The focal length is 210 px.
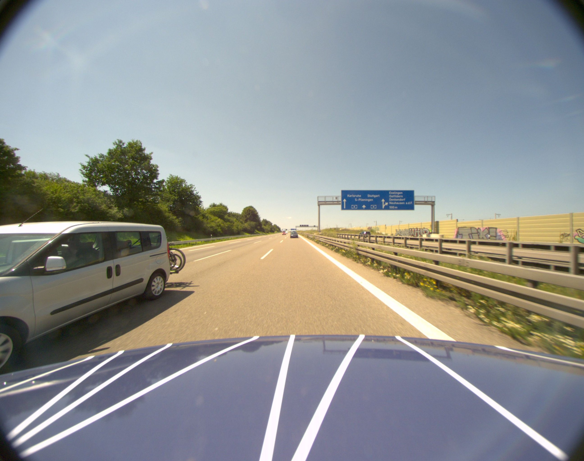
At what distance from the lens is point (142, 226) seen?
27525 mm

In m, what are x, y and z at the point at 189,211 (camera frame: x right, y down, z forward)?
(-19.19, -3.83, 37.83)

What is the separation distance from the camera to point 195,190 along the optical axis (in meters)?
39.8

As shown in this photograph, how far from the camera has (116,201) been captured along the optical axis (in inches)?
948

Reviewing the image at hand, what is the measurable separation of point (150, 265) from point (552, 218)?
36.0m

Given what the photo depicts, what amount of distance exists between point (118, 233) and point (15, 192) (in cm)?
1916

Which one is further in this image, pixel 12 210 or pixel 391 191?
pixel 391 191

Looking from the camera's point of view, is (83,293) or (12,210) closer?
(83,293)

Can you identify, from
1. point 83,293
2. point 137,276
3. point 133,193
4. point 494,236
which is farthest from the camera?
point 494,236

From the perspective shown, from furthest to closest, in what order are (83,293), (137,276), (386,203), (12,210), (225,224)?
(225,224) > (386,203) > (12,210) > (137,276) > (83,293)

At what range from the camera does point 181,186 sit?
3762 centimetres

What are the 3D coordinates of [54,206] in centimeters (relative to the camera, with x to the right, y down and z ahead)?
(-1954, -219, 1682)

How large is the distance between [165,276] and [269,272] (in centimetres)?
388

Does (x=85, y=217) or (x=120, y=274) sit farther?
(x=85, y=217)

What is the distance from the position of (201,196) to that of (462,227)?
156 ft

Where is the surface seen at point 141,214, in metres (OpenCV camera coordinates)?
(-19.52, -2.40, 26.41)

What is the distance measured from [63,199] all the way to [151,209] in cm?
1333

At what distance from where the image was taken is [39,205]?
51.5ft

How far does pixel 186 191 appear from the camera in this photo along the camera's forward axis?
120 ft

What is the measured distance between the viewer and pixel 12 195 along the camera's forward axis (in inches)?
545

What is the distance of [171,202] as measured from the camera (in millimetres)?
35486

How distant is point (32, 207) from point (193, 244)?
14.0m

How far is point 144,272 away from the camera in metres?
4.46
